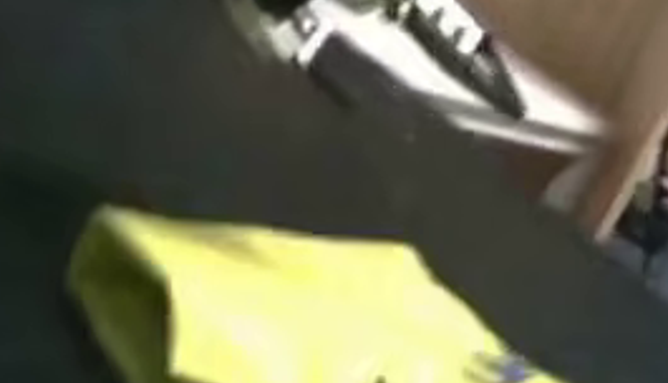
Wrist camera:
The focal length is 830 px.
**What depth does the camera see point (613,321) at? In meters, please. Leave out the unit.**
0.583

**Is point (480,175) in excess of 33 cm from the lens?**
Yes

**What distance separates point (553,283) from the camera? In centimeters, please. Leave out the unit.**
60.0

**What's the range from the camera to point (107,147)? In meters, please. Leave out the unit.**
0.508

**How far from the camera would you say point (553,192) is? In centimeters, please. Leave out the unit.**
141.8

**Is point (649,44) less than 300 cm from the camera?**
Yes

